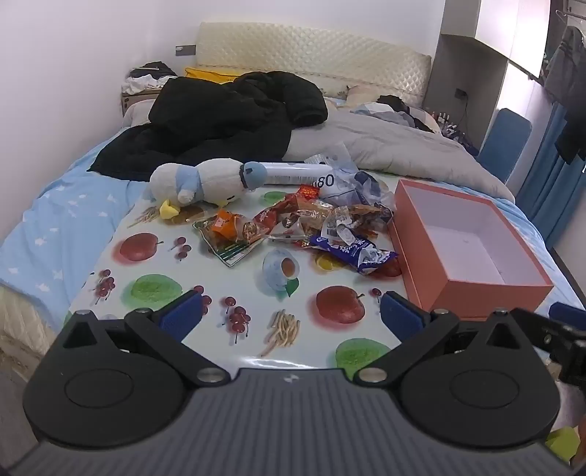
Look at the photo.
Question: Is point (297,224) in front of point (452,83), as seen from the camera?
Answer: Yes

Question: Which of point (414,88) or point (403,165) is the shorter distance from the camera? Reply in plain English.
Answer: Of point (414,88) and point (403,165), the camera is closer to point (403,165).

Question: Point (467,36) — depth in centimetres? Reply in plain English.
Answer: The range from the camera to point (467,36) is 121.1 centimeters.

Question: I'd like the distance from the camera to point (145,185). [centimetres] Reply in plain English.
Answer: The picture puts point (145,185) at a depth of 66.5 centimeters.

